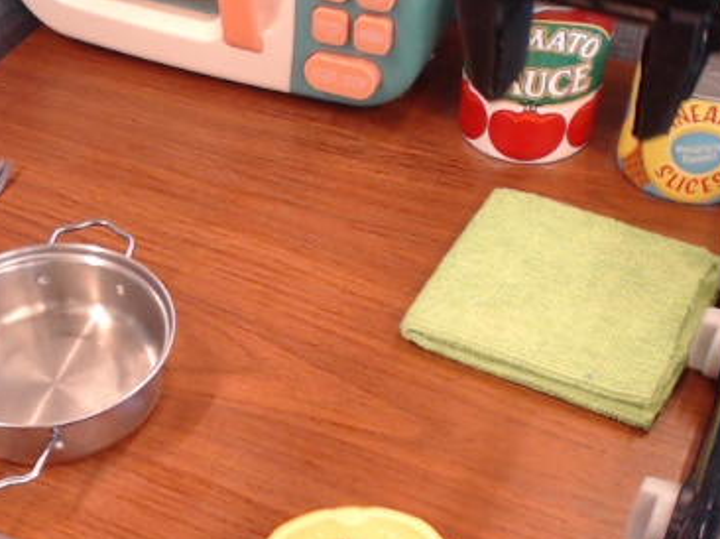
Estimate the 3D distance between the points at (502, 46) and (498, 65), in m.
0.007
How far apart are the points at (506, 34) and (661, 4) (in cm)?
5.7
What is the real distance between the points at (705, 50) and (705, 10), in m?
0.012
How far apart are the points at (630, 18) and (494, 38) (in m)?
0.045
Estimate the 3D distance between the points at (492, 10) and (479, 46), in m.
0.016
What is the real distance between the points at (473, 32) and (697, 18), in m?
0.076
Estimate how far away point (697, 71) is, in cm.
36.1
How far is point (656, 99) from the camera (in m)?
0.376
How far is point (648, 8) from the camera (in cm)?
36.6
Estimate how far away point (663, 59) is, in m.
0.364
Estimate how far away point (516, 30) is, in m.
0.410
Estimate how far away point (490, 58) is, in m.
0.403
